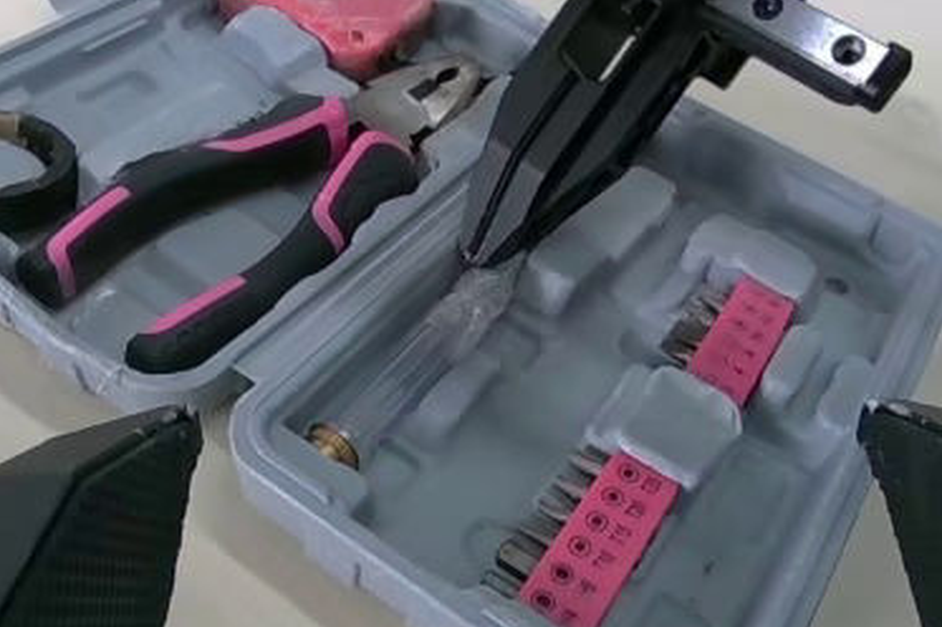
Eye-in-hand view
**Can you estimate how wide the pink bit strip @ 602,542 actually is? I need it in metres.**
0.016 m

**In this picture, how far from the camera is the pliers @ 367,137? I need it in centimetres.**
27.2 cm

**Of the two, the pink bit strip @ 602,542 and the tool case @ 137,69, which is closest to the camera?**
The pink bit strip

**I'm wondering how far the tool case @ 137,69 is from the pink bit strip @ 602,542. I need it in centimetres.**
19.2 cm

